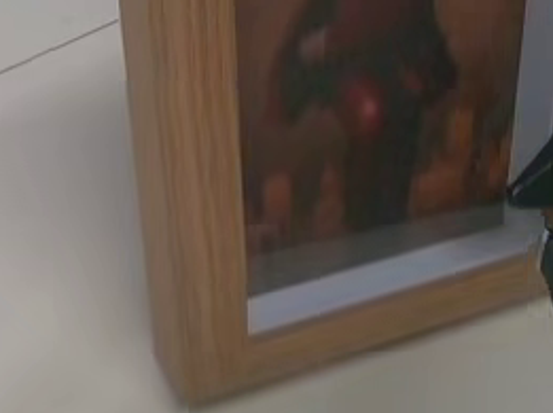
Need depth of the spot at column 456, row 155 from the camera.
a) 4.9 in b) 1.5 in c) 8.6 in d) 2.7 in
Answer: c
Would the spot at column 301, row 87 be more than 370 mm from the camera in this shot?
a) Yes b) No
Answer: b
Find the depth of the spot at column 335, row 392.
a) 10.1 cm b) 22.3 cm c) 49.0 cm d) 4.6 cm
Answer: b
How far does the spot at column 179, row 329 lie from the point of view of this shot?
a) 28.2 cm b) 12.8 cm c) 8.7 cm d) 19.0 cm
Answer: d
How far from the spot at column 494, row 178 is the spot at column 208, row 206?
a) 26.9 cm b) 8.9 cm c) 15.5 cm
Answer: b
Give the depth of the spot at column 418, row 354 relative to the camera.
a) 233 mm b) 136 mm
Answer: a
